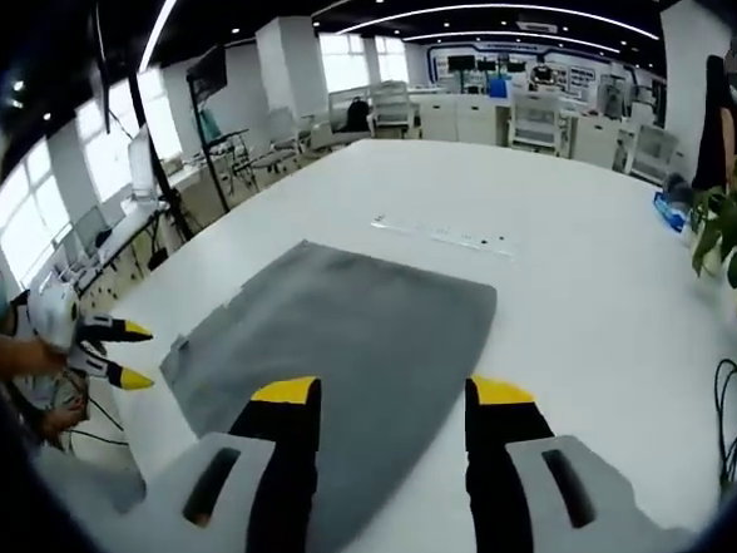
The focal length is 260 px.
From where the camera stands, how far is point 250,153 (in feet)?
9.385

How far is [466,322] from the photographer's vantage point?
0.288 meters

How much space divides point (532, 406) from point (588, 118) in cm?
263.2

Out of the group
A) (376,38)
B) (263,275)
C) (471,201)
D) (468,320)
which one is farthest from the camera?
(376,38)

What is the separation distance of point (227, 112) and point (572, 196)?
4.973 m

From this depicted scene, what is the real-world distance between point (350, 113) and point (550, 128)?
1.987 metres

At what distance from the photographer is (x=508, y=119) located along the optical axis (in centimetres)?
203.4

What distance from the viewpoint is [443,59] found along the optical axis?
5034 millimetres

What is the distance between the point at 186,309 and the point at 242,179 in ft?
9.827

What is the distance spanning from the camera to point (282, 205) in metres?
0.648

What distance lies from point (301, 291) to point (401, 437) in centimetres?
24.9

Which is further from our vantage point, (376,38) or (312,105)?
(376,38)

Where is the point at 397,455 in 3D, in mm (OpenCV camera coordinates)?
(23, 160, 195)

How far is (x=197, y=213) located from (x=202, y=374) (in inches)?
116.32

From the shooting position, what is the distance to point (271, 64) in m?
2.998

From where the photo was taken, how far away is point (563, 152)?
5.838 feet

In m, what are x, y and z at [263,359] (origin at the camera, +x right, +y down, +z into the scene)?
(-0.130, 0.103, 0.300)

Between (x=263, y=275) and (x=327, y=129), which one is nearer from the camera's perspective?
(x=263, y=275)

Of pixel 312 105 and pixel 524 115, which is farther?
pixel 312 105

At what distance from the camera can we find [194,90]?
120.4 cm

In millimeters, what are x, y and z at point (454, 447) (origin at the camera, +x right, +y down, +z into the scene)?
(73, 153, 191)

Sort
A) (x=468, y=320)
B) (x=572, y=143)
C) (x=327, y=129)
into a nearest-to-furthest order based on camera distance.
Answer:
(x=468, y=320) < (x=572, y=143) < (x=327, y=129)

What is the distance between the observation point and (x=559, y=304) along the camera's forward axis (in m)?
0.274
